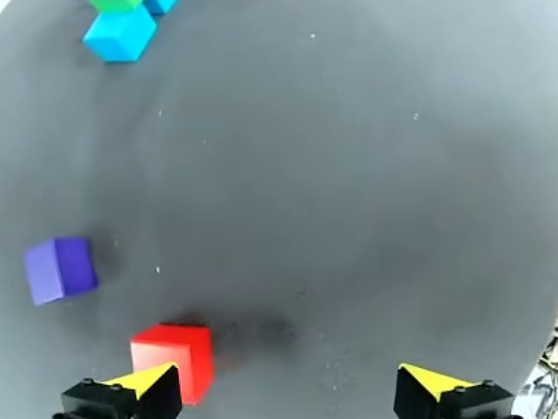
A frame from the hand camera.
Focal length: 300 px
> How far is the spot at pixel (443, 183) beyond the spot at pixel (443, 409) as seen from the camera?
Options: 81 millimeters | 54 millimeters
81 millimeters
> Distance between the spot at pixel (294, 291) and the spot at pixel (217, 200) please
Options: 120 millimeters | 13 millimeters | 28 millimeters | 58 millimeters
58 millimeters
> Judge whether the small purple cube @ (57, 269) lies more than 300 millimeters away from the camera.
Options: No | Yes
No
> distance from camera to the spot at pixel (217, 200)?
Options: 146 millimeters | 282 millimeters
146 millimeters
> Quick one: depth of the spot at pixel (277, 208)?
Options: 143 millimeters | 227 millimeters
143 millimeters
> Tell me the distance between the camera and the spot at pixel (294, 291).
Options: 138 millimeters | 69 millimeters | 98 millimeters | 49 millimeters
138 millimeters
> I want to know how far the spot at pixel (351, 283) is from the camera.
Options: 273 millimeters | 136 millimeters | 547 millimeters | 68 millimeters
136 millimeters
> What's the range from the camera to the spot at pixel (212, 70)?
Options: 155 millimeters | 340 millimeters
155 millimeters
